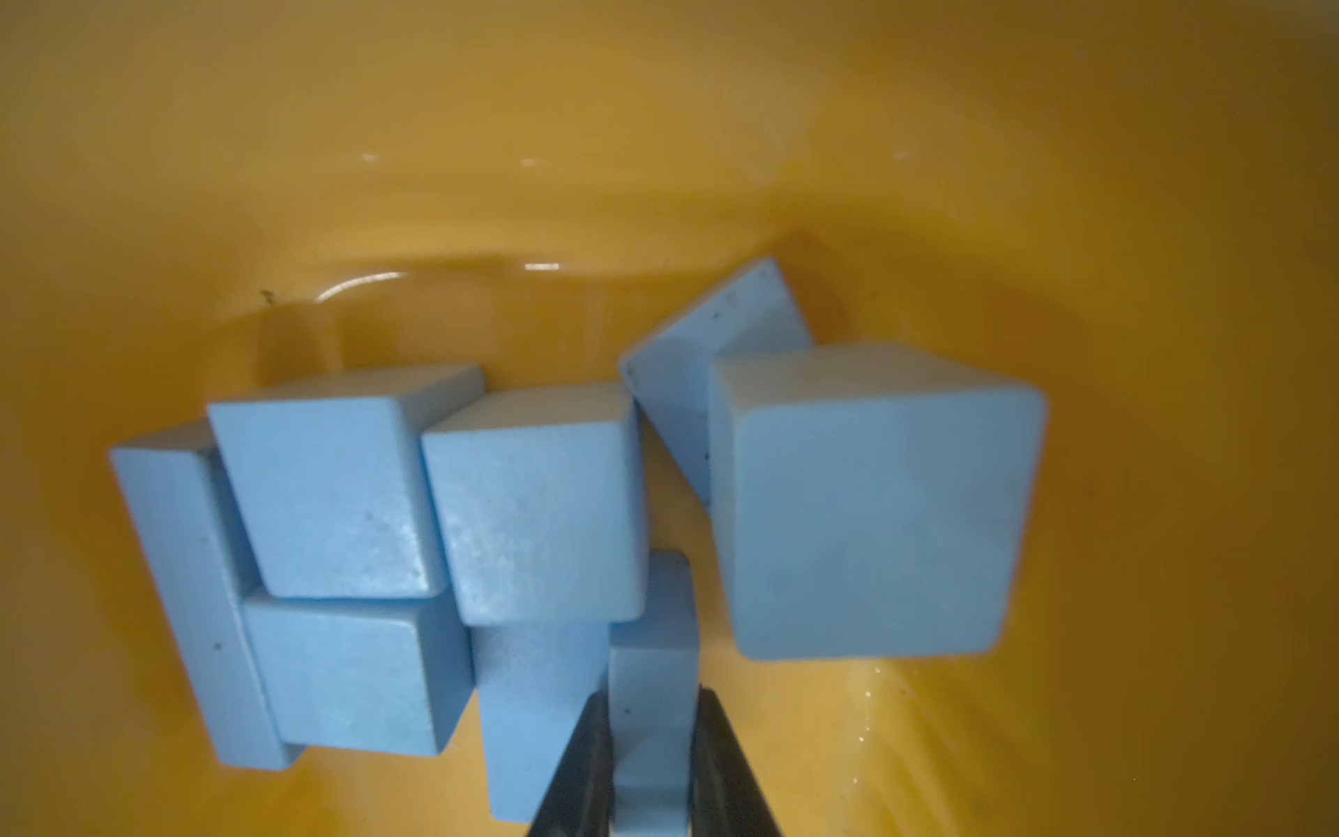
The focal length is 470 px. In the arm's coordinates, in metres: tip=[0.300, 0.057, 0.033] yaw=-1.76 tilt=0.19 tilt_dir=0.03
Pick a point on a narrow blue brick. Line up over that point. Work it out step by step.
Narrow blue brick: at (741, 318)
Where the gripper would land: (654, 707)
Gap right in the picture ~ 0.013 m
Gap up in the picture ~ 0.072 m
Picture right, in the arm's axes = (cos(yaw), sin(yaw)) = (cos(-1.76), sin(-1.76)) = (-0.188, -0.982)
Picture up, in the arm's axes = (-sin(yaw), cos(yaw)) = (0.982, -0.188)
Move = gap right * picture right + gap up * picture up = 0.013 * (-0.188, -0.982) + 0.072 * (0.982, -0.188) = (0.068, -0.026) m
New position = tip + move = (0.300, 0.057) + (0.068, -0.026) = (0.368, 0.031) m
Distance to move = sqrt(0.068**2 + (-0.026)**2) = 0.073 m
Lined up already (within 0.02 m)? 0.073 >= 0.02, so no
